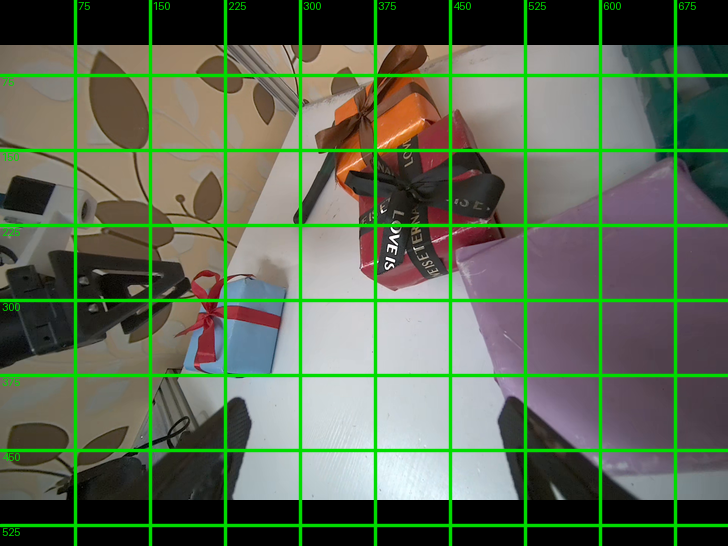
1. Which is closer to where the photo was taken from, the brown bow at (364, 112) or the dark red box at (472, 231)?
The dark red box.
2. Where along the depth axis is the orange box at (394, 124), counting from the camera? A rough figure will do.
0.31 meters.
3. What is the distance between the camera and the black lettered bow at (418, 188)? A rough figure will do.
0.25 meters.
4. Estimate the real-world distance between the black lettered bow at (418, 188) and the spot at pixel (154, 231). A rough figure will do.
0.65 meters.
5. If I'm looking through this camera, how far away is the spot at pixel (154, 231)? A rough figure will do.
0.59 meters.
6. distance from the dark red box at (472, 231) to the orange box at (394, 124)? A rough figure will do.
0.17 meters.
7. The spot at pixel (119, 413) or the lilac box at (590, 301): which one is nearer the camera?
The lilac box at (590, 301).
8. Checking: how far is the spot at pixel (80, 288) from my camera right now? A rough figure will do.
0.21 meters.
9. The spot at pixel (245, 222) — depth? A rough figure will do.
0.73 meters.
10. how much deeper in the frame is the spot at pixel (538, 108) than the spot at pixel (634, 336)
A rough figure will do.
0.16 meters.
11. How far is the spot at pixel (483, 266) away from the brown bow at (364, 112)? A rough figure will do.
0.26 meters.
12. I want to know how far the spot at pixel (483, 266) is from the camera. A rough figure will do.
0.19 meters.
